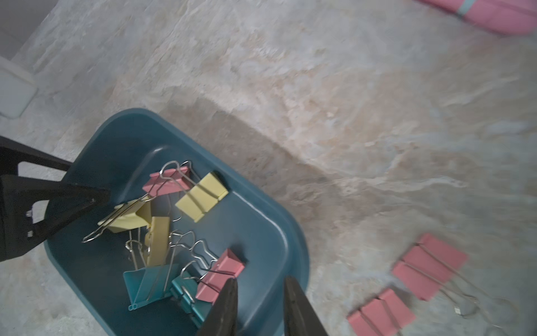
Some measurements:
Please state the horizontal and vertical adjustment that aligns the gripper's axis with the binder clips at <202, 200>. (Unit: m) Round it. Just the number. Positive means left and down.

(0.07, 0.03)

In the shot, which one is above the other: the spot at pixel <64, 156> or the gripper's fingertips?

the spot at pixel <64, 156>

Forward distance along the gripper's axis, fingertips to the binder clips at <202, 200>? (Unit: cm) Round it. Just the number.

12

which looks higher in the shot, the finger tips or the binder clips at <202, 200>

the binder clips at <202, 200>

